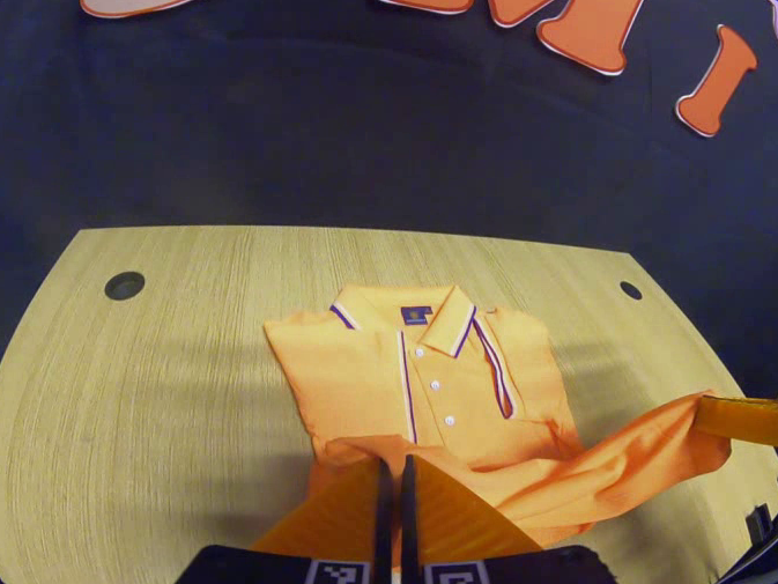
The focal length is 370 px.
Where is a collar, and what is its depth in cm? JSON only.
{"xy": [364, 305], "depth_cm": 42.7}
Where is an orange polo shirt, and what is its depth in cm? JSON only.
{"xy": [421, 371], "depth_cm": 36.7}
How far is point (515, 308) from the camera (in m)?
0.48
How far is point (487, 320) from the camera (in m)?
0.43
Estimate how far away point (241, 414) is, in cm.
29.3
